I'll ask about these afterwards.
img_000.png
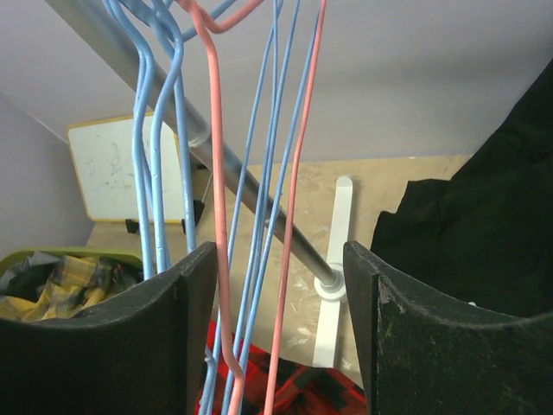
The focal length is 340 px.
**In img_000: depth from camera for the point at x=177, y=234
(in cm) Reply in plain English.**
It's about 68.2cm away.

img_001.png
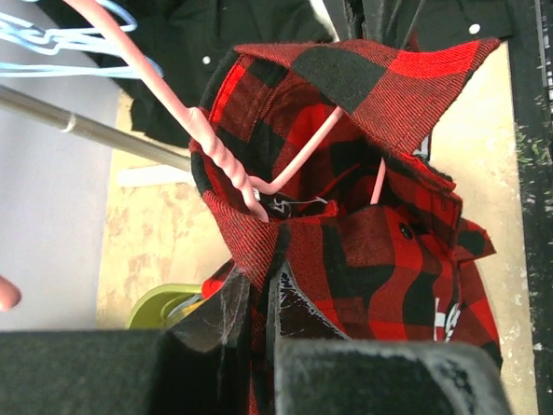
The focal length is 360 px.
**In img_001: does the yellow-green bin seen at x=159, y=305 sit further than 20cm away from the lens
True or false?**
True

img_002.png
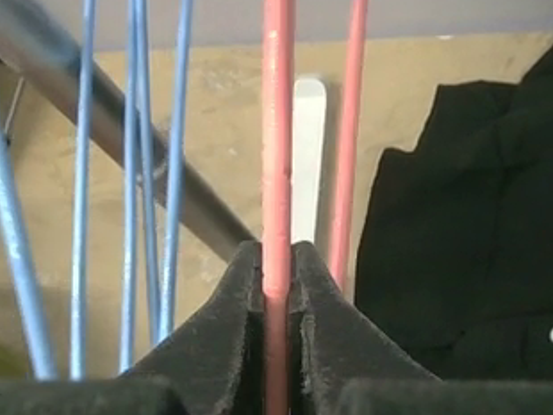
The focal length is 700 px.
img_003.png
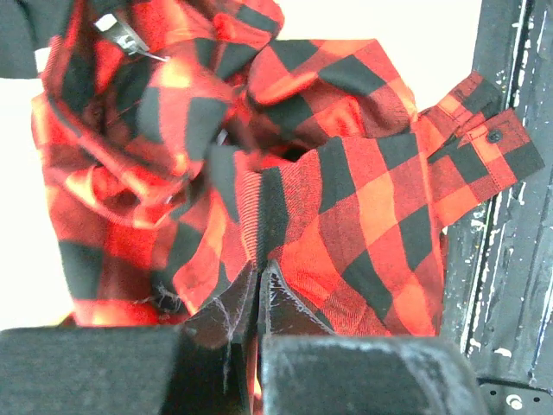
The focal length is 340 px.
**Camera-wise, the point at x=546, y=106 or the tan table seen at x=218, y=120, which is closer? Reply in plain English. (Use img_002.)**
The point at x=546, y=106, I think.

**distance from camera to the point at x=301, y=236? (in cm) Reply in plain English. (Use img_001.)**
It's 16.5cm away.

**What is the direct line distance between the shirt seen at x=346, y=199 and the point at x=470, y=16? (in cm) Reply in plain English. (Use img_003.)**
Around 21.7cm, point to point.

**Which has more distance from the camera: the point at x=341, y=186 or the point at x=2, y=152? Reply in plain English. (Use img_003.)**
The point at x=2, y=152 is further away.

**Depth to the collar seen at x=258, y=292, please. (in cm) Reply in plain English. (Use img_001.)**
Around 11.3cm.

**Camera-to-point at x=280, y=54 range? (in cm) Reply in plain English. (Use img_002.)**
That's 11.6cm.

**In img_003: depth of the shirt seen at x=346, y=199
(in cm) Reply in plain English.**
That's 20.9cm.

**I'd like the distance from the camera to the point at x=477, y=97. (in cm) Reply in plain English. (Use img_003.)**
Estimated at 28.9cm.

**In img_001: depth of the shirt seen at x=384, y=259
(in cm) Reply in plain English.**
It's 21.2cm away.

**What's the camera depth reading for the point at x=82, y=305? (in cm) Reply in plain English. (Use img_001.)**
67.6cm, roughly.

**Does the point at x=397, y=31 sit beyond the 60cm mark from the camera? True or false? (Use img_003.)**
False

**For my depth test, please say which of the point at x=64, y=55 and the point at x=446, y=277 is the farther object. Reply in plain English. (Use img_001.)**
I think the point at x=64, y=55.

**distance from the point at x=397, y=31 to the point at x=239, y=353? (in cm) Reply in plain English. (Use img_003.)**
32.0cm or so.

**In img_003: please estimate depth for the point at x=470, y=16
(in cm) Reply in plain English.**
Estimated at 28.7cm.

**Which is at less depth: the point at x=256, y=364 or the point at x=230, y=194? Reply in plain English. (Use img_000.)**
The point at x=256, y=364 is nearer.

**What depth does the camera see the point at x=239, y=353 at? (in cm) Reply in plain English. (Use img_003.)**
Approximately 6.4cm.

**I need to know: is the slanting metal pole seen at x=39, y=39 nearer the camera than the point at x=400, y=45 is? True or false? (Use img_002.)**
True

